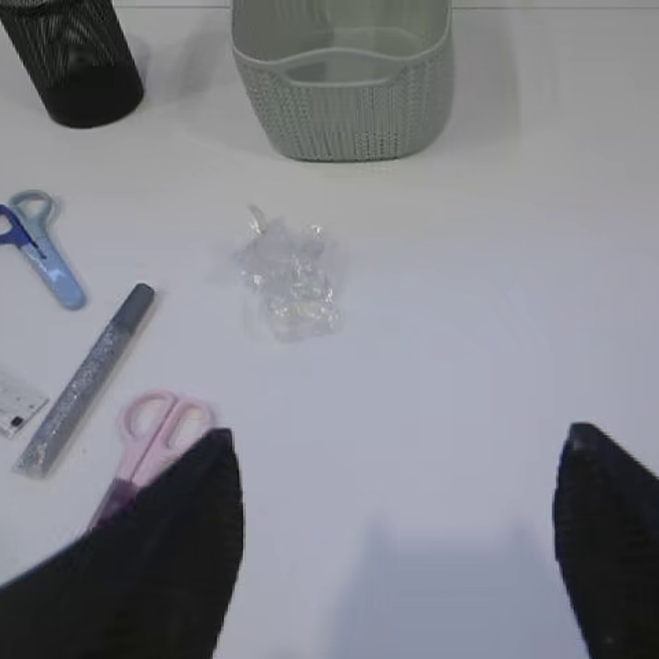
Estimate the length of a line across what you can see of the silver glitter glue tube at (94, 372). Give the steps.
Physical size ≈ 12.8 cm
Opposite edges: (27, 474), (150, 289)
Size in pixels = sqrt((150 - 27)^2 + (474 - 289)^2) = 222 px
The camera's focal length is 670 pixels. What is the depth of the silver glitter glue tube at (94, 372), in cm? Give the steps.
Depth = focal length * physical size / size in pixels = 670 * 12.8 / 222 = 38.6 cm
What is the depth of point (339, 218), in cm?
47.9
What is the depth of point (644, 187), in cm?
48.7
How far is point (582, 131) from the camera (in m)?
0.527
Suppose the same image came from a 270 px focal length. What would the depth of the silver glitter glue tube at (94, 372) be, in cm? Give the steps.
Depth = focal length * physical size / size in pixels = 270 * 12.8 / 222 = 15.6 cm
